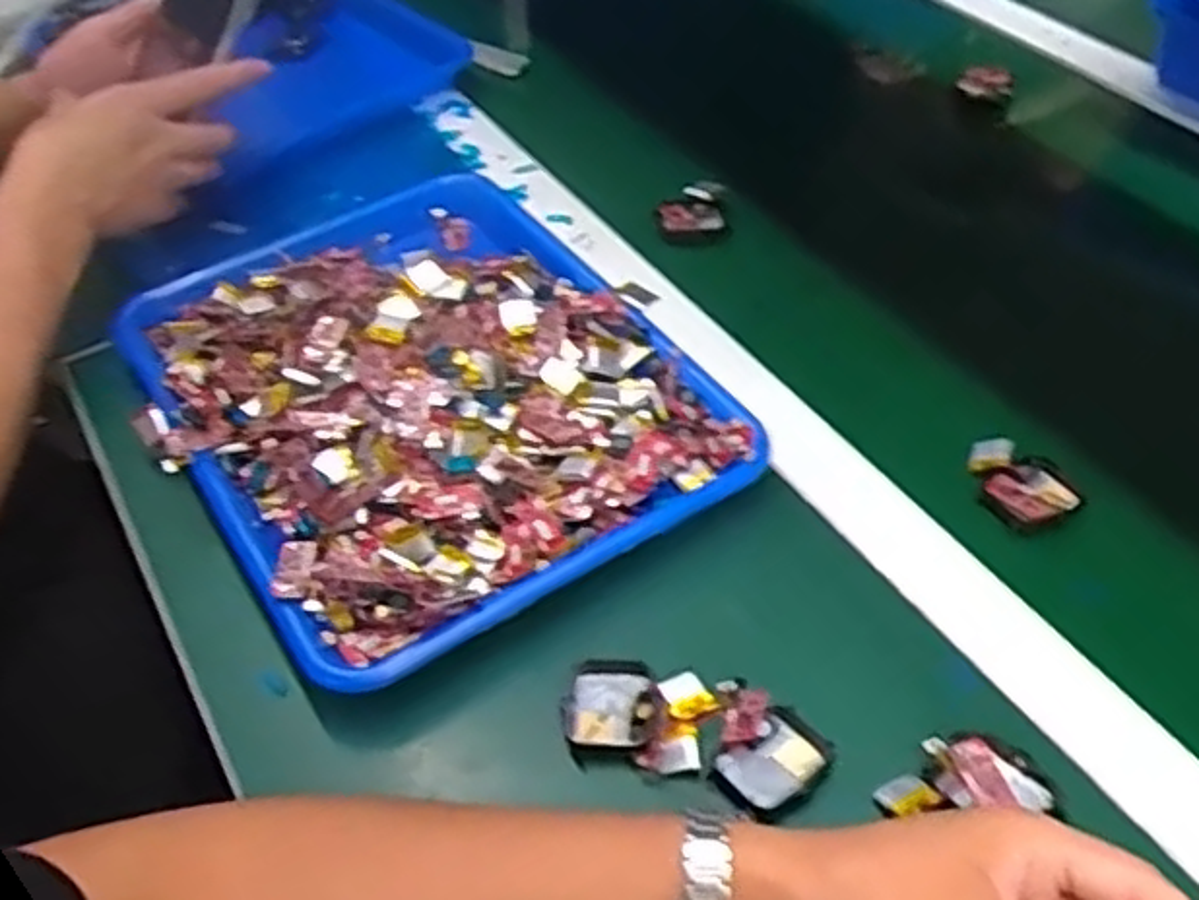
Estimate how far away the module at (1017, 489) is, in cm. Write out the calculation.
Opposite edges: (971, 445), (1067, 517)
Physical size ≈ 6.1 cm
Apparent size = √((1067 - 971)² + (517 - 445)²) = 120 px
Focal length ≈ 1140 px
Depth = focal length · physical size / apparent size = 1140 · 6.1 / 120 = 58.0 cm
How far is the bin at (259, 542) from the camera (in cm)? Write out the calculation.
Opposite edges: (286, 654), (739, 400)
Physical size ≈ 27.9 cm
Apparent size = √((739 - 286)² + (654 - 400)²) = 519 px
Depth = focal length · physical size / apparent size = 1140 · 27.9 / 519 = 61.3 cm
